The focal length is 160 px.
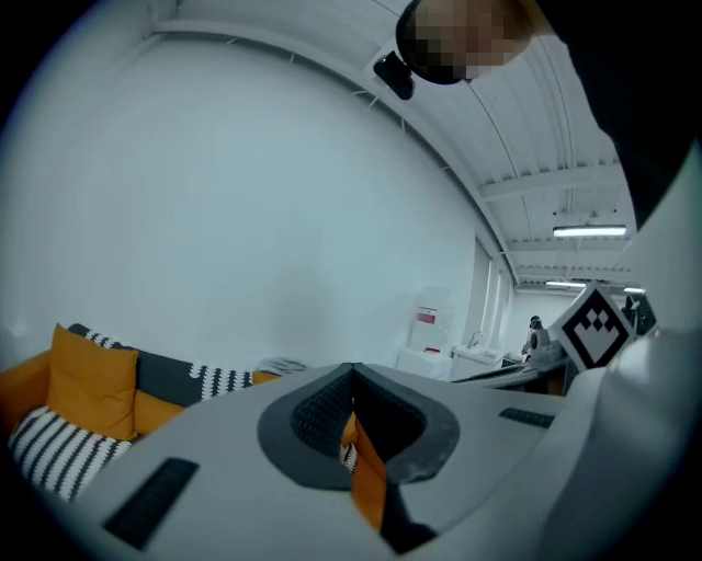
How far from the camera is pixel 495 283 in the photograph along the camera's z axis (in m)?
2.788

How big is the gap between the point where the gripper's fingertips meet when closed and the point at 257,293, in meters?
0.707

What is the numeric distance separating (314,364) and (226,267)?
24.35 inches

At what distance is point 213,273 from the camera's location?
1.889 feet

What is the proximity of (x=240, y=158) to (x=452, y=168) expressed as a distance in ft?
6.669

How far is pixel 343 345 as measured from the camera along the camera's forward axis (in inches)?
34.74

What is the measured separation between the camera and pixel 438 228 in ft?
4.620

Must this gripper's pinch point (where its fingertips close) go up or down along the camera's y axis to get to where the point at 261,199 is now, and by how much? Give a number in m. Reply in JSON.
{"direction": "up", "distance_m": 0.439}

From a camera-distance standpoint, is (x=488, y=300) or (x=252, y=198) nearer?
(x=252, y=198)

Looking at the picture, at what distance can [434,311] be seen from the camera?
1065mm

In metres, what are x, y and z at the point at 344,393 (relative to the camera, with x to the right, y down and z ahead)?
(-0.005, 0.070, 0.092)

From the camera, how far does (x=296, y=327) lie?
75.4cm

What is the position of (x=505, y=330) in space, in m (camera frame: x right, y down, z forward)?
(3.699, 1.188, 3.133)

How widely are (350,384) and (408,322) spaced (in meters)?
1.167

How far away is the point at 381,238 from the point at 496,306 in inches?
136.44

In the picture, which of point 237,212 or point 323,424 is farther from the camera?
point 237,212

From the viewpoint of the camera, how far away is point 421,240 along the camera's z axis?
125.9 centimetres

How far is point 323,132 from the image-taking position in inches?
32.29

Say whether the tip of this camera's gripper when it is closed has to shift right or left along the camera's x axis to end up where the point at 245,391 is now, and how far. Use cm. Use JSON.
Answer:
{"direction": "left", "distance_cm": 6.0}

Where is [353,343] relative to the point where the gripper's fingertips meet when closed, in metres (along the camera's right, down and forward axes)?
(-0.006, 0.302, 0.808)

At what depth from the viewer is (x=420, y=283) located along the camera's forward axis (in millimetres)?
1242

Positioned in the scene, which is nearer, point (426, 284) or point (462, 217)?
point (426, 284)

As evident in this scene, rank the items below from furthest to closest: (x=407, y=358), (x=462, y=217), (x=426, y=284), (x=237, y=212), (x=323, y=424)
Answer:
(x=462, y=217)
(x=426, y=284)
(x=407, y=358)
(x=237, y=212)
(x=323, y=424)

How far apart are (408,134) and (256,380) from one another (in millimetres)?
2192

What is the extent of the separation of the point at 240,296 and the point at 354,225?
69.7 centimetres

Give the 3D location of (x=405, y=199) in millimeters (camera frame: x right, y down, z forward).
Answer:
(398, -631, 1170)

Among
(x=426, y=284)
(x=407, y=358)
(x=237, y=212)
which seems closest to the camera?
(x=237, y=212)
